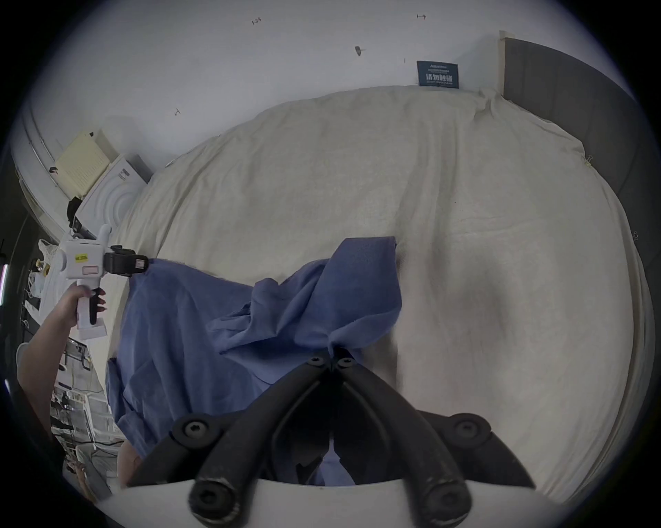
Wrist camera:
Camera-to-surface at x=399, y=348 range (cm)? 13.8 centimetres
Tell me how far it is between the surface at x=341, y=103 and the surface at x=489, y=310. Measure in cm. 61.5 centimetres
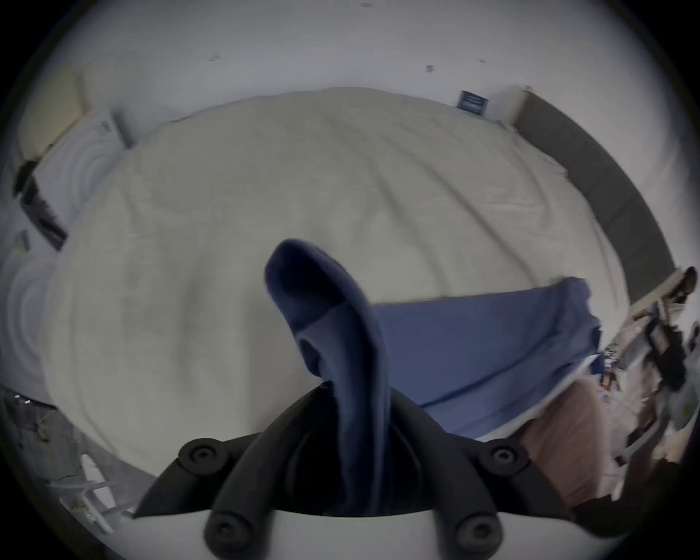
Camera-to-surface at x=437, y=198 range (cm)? 32.0 centimetres
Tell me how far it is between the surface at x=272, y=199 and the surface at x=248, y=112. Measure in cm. 56.5 centimetres
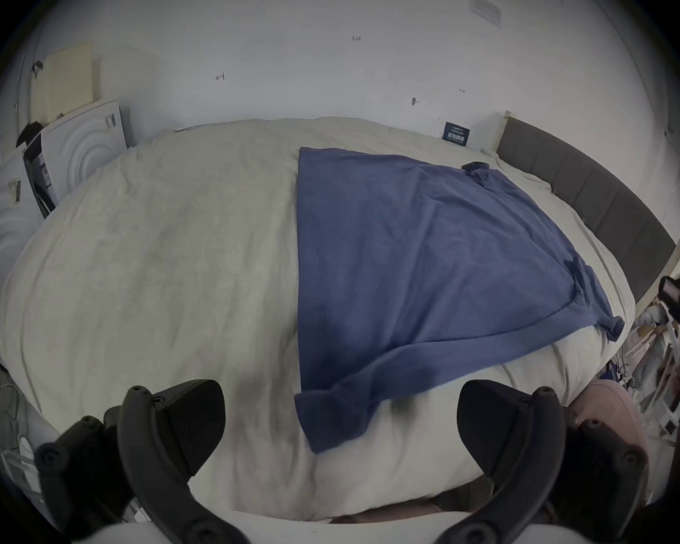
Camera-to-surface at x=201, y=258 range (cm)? 18.6 centimetres
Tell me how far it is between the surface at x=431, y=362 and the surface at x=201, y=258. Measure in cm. 22.4 centimetres
